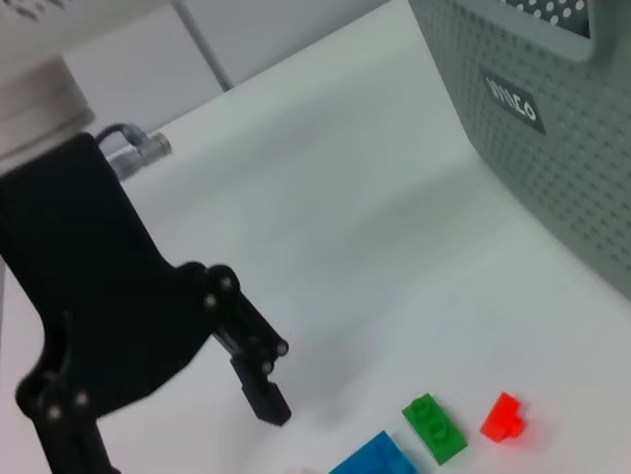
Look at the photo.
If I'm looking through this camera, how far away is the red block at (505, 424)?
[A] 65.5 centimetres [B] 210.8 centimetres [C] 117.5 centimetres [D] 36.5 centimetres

[D]

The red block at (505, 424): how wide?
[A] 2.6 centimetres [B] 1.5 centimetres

[B]

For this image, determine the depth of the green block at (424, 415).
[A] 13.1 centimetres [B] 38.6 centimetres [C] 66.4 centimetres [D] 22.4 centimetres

[B]

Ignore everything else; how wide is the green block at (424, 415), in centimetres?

1.5 centimetres

